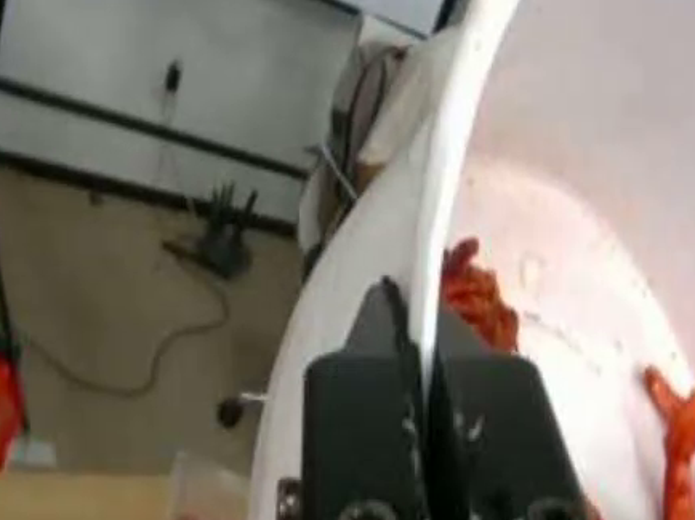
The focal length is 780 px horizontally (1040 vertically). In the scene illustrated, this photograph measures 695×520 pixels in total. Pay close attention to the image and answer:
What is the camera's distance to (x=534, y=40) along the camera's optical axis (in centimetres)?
21.7

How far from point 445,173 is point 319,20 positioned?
3086 mm

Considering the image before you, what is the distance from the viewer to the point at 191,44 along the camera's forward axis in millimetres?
2954

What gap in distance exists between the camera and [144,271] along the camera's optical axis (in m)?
2.808

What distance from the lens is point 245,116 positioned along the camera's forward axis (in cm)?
316.5

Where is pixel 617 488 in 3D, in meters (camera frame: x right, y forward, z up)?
(0.083, 0.238, -0.053)

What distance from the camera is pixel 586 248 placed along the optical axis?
25.6cm

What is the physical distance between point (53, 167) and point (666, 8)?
2939mm

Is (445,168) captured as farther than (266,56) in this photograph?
No

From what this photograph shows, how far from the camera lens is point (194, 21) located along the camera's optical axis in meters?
2.925

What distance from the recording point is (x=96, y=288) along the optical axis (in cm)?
258.4

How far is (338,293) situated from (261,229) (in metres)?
3.282

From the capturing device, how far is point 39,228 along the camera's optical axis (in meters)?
2.676

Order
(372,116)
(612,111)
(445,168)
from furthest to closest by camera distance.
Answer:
(372,116) → (612,111) → (445,168)

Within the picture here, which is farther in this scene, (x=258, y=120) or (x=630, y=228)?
(x=258, y=120)

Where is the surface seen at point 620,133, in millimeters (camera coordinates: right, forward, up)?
(85, 245, 29)

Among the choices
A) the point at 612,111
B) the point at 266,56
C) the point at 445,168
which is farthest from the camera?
the point at 266,56

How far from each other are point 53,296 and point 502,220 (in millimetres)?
2406

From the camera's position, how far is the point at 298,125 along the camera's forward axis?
3291 millimetres

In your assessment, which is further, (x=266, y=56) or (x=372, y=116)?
(x=266, y=56)

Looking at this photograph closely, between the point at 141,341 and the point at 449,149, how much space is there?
8.069 ft

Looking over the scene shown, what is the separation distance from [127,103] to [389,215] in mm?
2923

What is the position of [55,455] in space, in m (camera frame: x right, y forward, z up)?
(-0.747, 1.945, -0.374)
